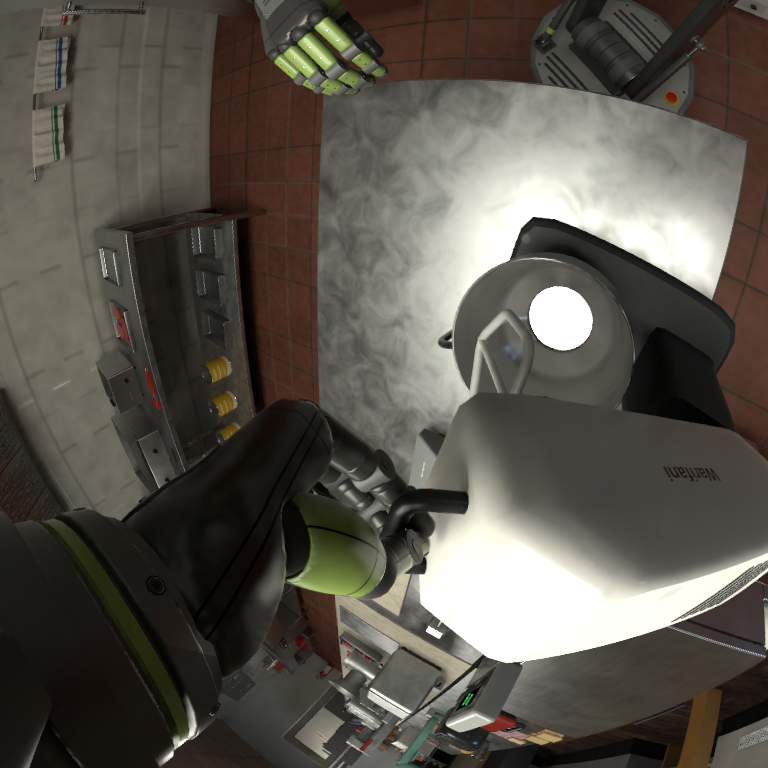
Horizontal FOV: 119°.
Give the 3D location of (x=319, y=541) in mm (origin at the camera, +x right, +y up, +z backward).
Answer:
(-17, -42, -91)

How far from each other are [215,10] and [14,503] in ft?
9.433

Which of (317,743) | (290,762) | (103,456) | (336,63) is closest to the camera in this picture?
(336,63)

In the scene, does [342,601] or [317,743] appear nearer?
[342,601]

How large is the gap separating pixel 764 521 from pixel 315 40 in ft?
1.600

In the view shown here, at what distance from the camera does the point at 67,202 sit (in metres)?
1.407

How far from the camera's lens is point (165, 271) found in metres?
2.197

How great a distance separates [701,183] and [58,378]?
2901 millimetres

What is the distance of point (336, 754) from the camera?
3.069m

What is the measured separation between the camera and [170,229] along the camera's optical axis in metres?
1.526

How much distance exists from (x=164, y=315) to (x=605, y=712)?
10.318ft

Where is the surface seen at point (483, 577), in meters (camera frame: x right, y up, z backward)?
(0.044, -0.086, -0.145)

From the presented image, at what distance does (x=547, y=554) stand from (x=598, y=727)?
1328mm

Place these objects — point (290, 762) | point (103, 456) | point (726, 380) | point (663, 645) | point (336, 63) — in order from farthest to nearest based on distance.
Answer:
1. point (290, 762)
2. point (103, 456)
3. point (726, 380)
4. point (663, 645)
5. point (336, 63)

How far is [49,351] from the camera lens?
1637 mm

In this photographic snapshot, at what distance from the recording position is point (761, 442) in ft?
3.066

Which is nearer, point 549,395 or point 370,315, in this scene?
point 549,395

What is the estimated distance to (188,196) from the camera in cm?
209.7

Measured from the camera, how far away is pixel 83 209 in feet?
4.973

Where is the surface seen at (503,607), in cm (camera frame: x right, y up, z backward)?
(5.5, -10.4, -14.4)

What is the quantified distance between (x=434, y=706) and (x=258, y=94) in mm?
3852

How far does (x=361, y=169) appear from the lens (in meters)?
0.578

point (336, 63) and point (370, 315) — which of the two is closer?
point (336, 63)
